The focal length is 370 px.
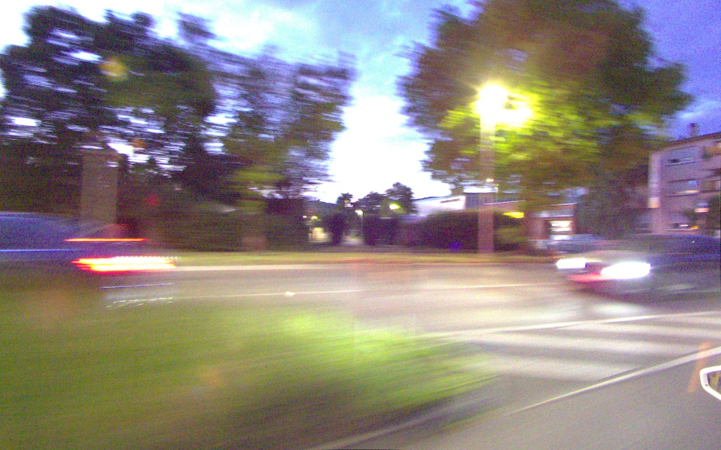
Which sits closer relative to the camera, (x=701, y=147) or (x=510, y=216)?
(x=510, y=216)

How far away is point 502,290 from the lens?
8.42 metres

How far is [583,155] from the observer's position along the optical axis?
46.1ft

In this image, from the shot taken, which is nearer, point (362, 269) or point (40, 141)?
point (362, 269)

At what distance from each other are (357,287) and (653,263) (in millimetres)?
6334

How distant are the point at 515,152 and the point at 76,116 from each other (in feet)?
60.2

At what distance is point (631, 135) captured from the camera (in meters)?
14.0

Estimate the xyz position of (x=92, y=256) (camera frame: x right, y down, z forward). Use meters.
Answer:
(-3.18, 0.32, 4.34)

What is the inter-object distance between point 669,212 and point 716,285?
35900mm

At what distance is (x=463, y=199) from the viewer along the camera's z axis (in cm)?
6380

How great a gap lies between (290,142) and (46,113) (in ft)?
38.3

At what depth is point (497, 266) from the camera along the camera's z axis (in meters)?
13.0

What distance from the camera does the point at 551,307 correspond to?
673 centimetres

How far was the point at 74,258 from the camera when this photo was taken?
432cm

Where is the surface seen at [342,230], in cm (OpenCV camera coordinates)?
(-117, 18, 2089)

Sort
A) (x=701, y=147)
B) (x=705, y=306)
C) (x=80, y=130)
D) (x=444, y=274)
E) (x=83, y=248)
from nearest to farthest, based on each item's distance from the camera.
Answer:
1. (x=83, y=248)
2. (x=705, y=306)
3. (x=444, y=274)
4. (x=80, y=130)
5. (x=701, y=147)

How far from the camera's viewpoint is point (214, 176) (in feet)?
63.2

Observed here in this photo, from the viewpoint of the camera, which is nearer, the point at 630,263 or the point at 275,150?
the point at 630,263

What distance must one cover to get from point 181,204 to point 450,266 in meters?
11.8

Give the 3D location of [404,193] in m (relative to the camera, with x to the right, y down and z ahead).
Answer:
(6.77, -5.47, 60.88)

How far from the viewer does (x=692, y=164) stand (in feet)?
113

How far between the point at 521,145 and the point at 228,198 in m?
13.3

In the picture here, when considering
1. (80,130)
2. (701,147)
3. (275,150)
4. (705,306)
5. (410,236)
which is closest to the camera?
(705,306)
